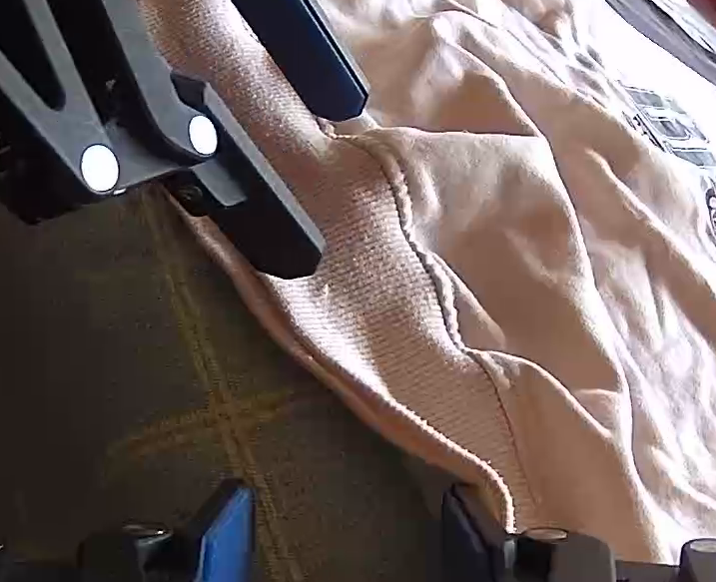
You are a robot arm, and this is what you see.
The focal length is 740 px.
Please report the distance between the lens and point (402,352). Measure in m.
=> Depth: 0.195 m.
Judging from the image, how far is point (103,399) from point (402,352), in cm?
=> Around 7.8 cm, point to point.
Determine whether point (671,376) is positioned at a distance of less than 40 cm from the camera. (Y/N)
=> Y
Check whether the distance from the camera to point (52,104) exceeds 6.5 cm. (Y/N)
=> Y
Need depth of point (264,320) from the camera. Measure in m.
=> It's roughly 0.190 m from the lens.
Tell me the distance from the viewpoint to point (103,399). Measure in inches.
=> Point (103,399) sits about 6.9 in away.
